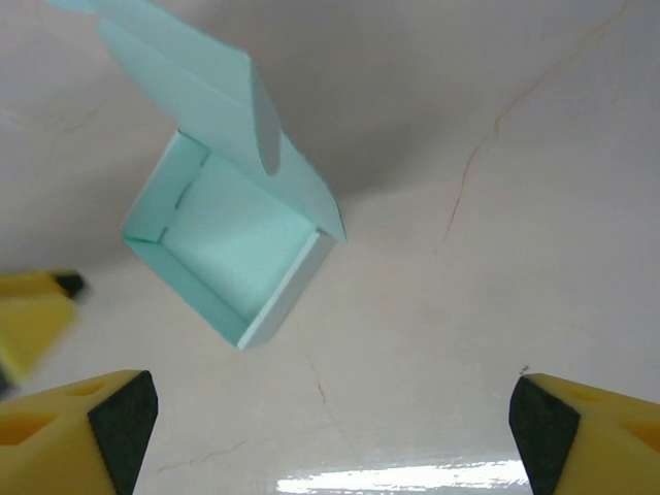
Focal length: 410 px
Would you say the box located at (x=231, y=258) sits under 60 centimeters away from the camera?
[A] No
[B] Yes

[B] Yes

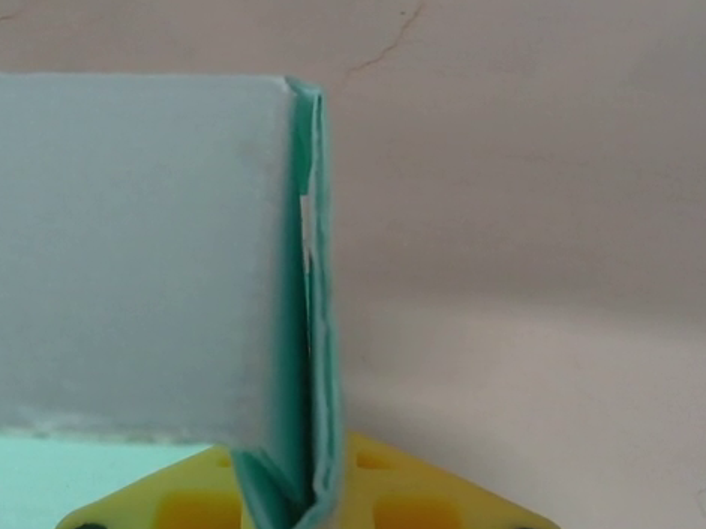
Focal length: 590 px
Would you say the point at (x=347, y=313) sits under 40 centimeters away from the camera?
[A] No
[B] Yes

[B] Yes

